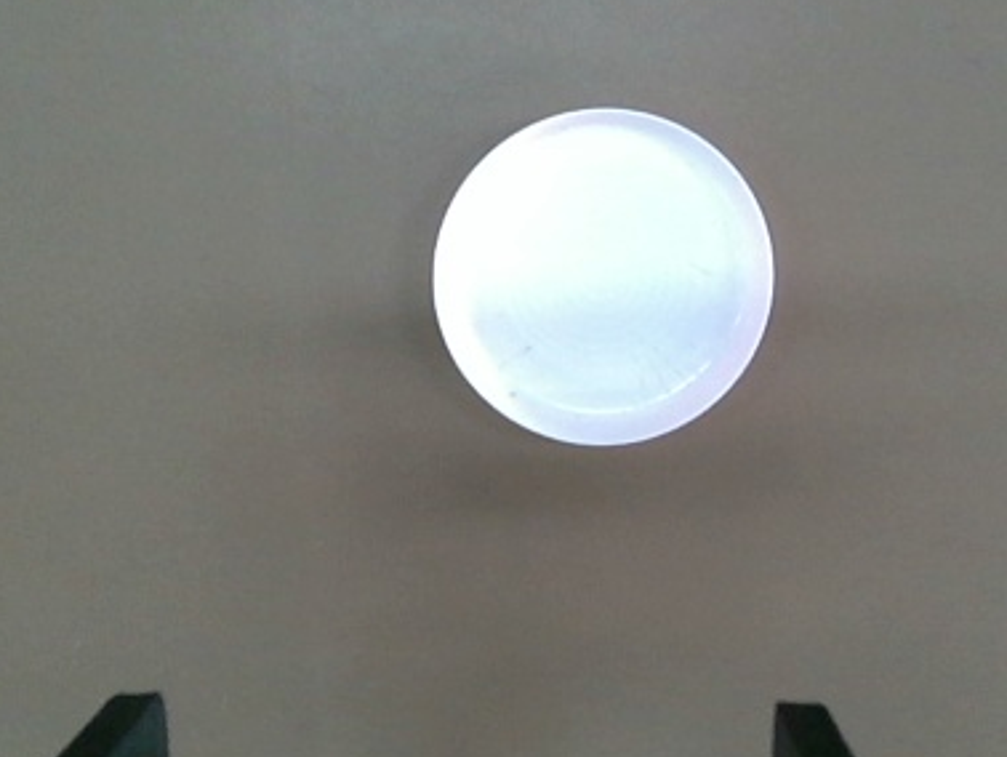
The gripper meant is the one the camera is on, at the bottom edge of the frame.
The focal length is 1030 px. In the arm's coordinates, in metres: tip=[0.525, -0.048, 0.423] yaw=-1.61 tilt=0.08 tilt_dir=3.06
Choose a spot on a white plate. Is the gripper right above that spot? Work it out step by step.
White plate: pixel (603, 275)
Spot straight below the gripper: (523, 311)
Offset right in the picture: about 0.044 m
Offset up in the picture: about 0.020 m
Picture right, in the arm's axes = (cos(yaw), sin(yaw)) = (cos(-1.61), sin(-1.61)) = (-0.039, -0.999)
Picture up, in the arm's axes = (-sin(yaw), cos(yaw)) = (0.999, -0.039)
Move = offset right * picture right + offset up * picture up = 0.044 * (-0.039, -0.999) + 0.020 * (0.999, -0.039) = (0.018, -0.045) m
New position = tip + move = (0.525, -0.048) + (0.018, -0.045) = (0.543, -0.093) m
Length of the move = sqrt(0.018^2 + (-0.045)^2) = 0.048 m
Lined up (within 0.02 m)? 0.048 >= 0.02, so no
